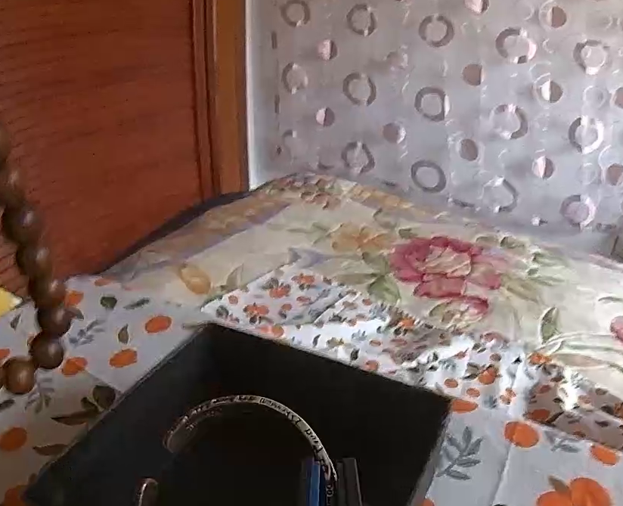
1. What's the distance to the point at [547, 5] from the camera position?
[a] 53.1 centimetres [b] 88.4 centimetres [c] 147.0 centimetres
c
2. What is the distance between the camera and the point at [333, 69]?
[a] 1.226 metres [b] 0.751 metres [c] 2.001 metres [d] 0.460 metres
c
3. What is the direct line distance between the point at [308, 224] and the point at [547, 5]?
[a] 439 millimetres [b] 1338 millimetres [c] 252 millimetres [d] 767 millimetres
b
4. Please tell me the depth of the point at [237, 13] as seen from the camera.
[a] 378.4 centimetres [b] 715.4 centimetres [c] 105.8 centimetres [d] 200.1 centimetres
d
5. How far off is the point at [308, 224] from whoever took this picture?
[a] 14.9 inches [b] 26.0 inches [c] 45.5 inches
c
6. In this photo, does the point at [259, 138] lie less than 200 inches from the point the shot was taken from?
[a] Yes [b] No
a
